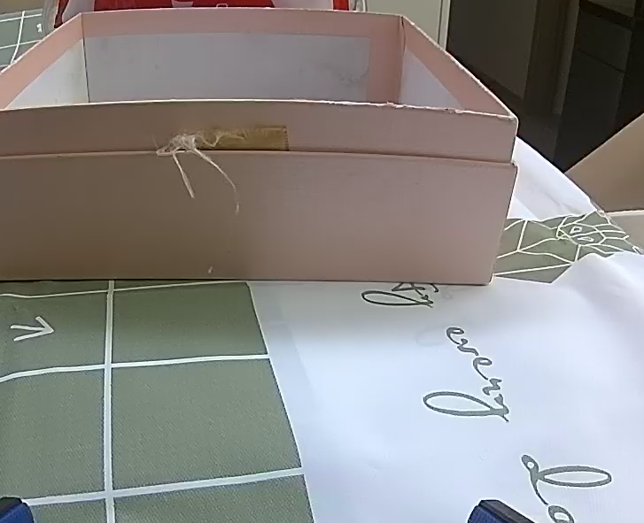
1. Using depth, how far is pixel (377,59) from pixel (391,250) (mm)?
197 millimetres
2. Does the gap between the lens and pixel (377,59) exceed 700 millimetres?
no
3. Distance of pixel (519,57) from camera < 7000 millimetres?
yes
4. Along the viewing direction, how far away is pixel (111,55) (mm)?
376 millimetres
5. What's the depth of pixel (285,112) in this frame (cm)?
21.2 centimetres
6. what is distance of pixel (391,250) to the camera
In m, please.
0.239 metres
